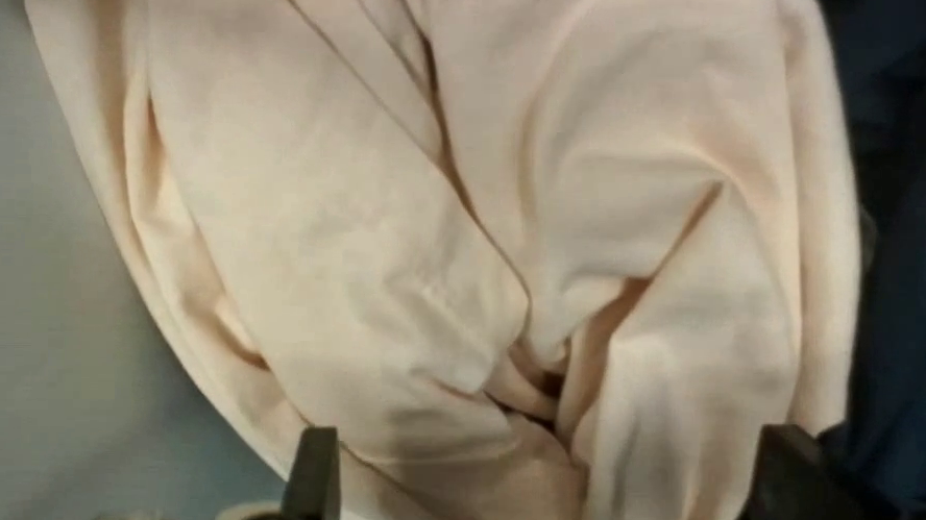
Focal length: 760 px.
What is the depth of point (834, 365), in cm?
17.6
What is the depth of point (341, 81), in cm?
16.9
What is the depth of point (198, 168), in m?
0.18
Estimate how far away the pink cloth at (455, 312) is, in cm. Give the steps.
True span ≈ 17.5 cm
Edge pixels: (150, 312), (856, 312)
Span in pixels = 856 − 150 = 706 px
Depth = focal length × true span / span in pixels = 760 × 17.5 / 706 = 18.8 cm
